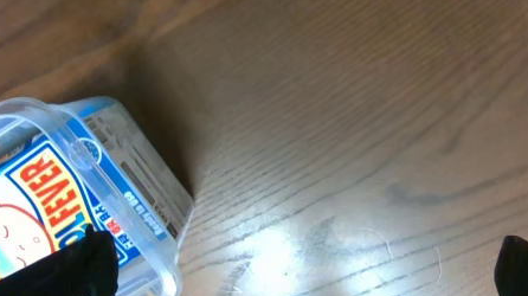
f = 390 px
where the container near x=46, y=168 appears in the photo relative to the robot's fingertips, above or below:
above
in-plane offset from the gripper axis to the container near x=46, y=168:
15.5 centimetres to the left, 4.7 centimetres down
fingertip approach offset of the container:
12.2 centimetres
